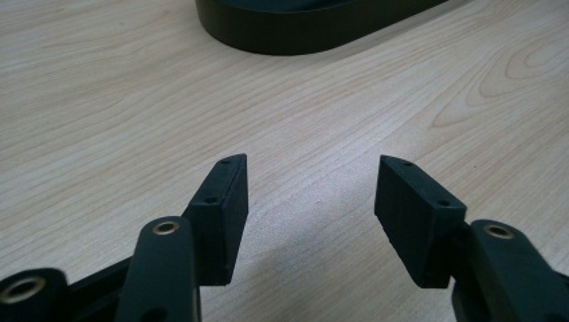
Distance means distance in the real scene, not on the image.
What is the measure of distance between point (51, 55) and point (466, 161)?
285 millimetres

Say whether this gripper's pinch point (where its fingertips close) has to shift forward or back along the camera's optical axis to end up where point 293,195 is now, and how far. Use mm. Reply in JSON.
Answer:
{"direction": "forward", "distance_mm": 27}

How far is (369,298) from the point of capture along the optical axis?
0.112m

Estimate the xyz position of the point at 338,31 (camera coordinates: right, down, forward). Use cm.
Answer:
(3.8, -9.2, 20.5)

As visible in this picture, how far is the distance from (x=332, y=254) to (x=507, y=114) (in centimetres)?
13.8

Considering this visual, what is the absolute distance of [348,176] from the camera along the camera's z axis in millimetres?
146

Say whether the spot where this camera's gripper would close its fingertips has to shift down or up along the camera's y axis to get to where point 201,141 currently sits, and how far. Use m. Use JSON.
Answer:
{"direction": "up", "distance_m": 0.018}

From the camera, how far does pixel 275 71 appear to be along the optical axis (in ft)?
0.648

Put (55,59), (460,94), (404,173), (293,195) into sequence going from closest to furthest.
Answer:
(404,173), (293,195), (460,94), (55,59)

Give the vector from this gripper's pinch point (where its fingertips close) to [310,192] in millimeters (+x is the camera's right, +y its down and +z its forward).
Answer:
(3, 8, 28)

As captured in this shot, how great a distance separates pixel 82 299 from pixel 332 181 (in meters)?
0.109

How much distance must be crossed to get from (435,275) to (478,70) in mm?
178

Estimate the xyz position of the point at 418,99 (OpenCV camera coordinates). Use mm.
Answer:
(82, -38, 179)

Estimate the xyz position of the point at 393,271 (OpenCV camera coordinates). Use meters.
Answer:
(0.044, 0.045, 0.118)

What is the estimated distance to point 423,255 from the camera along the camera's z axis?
0.073 metres

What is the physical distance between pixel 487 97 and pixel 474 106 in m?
0.015

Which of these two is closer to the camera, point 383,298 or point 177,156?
point 383,298

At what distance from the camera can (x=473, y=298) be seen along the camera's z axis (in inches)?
2.47

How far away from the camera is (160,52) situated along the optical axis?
0.213m

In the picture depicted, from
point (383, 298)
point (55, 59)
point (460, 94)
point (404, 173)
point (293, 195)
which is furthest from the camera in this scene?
point (55, 59)

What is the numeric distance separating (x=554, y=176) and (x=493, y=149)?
0.029 meters

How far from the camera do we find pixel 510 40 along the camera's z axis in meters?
0.216

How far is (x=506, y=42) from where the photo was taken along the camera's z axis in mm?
214

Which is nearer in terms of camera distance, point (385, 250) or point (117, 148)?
point (385, 250)

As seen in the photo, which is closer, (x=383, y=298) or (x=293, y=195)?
(x=383, y=298)

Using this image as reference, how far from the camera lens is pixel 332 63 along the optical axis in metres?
0.202

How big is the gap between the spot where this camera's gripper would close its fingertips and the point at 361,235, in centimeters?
3.8
